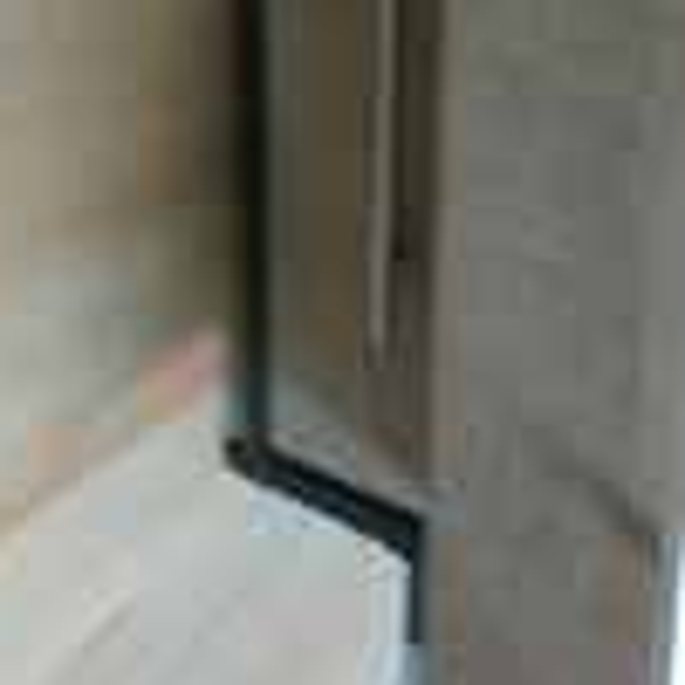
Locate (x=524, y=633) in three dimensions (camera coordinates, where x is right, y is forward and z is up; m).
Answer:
(0.088, 0.412, -0.105)

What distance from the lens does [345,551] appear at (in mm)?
813

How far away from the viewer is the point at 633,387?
1.183 ft

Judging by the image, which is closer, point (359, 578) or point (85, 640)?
point (85, 640)

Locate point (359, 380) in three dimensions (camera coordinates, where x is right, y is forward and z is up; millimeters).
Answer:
(11, 542, -18)

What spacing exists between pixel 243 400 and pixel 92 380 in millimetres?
148

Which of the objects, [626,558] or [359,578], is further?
[359,578]

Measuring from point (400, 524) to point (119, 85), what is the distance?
0.264 metres

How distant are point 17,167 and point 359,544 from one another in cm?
49.8

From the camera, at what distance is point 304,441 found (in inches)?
22.66

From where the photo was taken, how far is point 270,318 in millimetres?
569

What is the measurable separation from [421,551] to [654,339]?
0.745 feet

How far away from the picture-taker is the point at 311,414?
1.864 feet

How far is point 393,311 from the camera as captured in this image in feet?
1.677

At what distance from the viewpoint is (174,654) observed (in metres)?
0.594

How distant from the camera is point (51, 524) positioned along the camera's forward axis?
1.563 ft

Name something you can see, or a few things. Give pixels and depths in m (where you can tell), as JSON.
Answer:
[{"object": "thin silver bar", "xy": [387, 119], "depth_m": 0.476}, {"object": "wooden panel", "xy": [585, 291]}]

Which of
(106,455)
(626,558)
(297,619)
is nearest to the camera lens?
(626,558)
